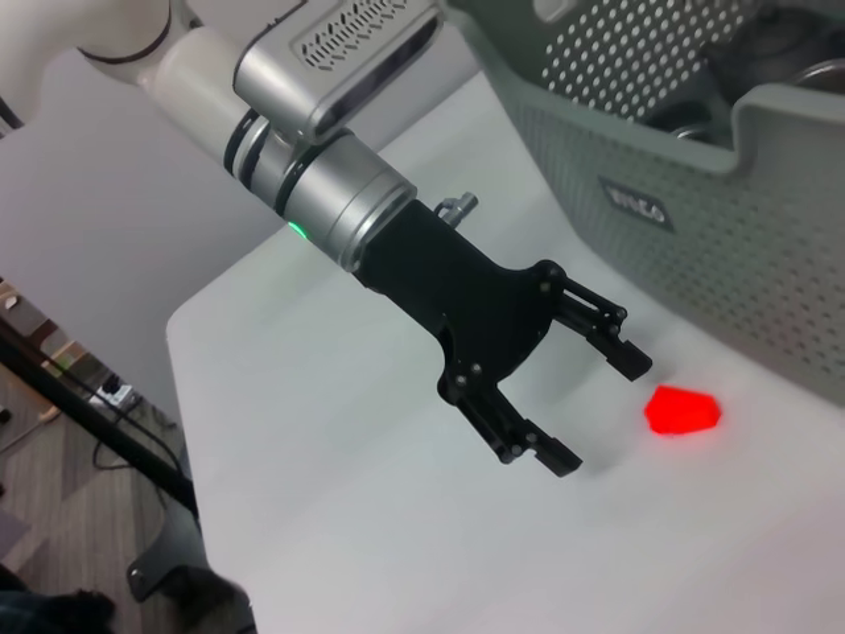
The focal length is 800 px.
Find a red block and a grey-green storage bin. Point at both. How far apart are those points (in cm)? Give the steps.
Red block: pixel (681, 411), depth: about 41.1 cm
Grey-green storage bin: pixel (740, 198), depth: about 31.3 cm
Difference across the image: about 9.4 cm
Depth difference = 41.1 - 31.3 = 9.8 cm
Straight-line distance = sqrt(difference across the image^2 + depth difference^2) = sqrt(9.4^2 + 9.8^2) = 13.6 cm
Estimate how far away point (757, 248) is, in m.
0.331
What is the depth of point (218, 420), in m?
0.665
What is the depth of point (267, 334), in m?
0.717
